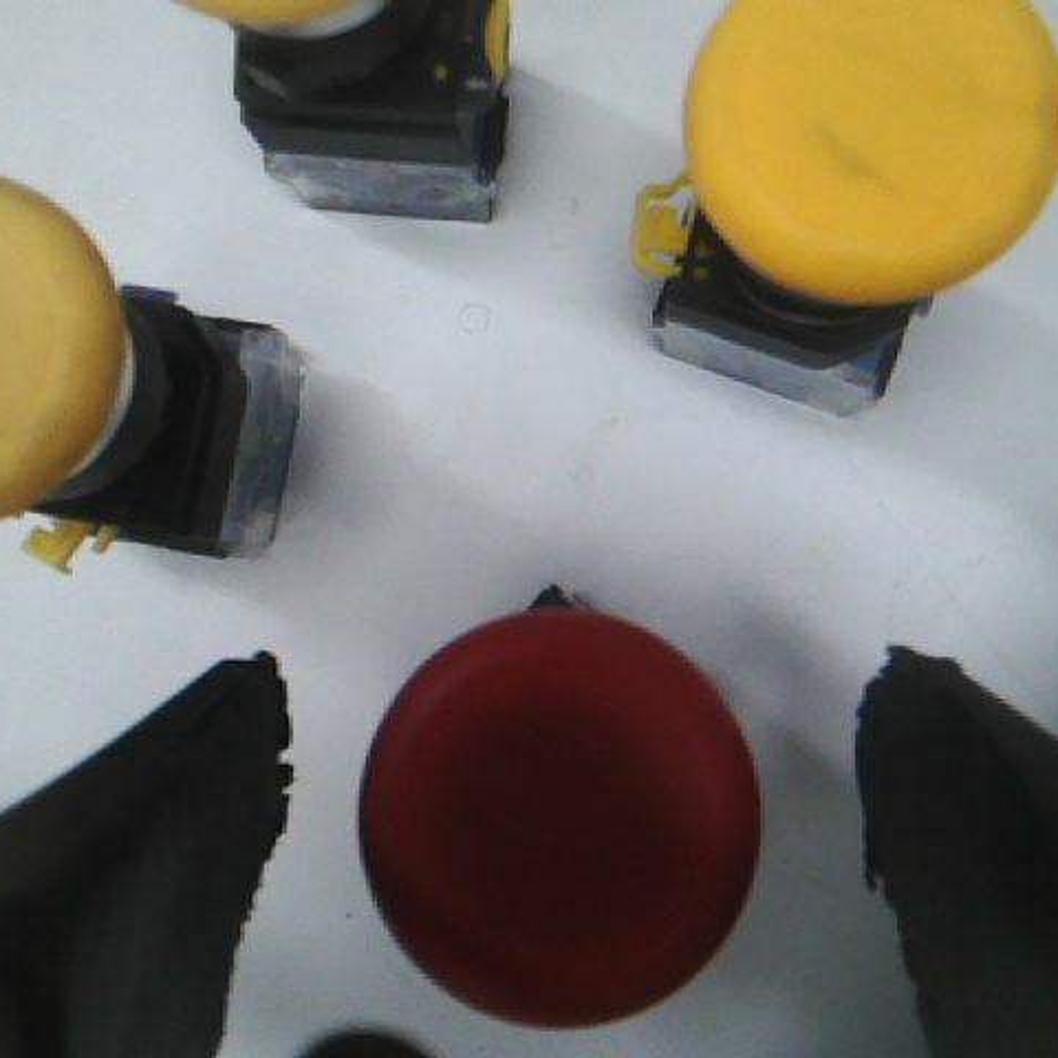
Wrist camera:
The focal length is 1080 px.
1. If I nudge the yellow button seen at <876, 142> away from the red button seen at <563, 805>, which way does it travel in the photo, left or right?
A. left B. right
B.
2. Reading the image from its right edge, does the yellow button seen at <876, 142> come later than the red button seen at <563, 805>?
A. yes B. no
B.
